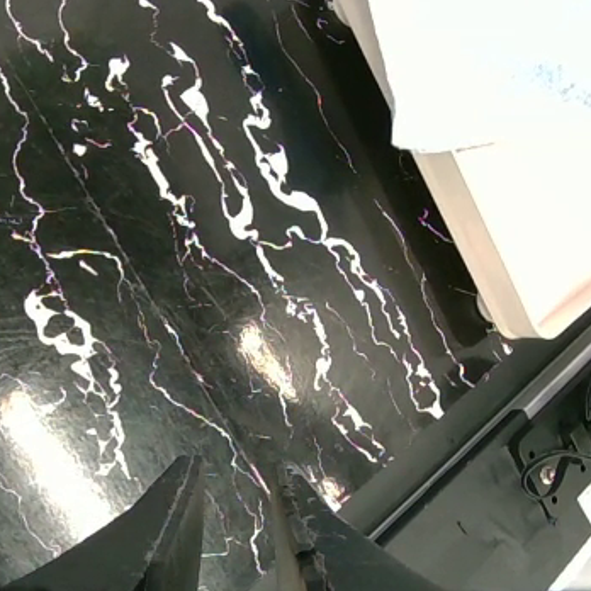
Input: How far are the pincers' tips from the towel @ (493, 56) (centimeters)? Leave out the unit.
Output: 33.7
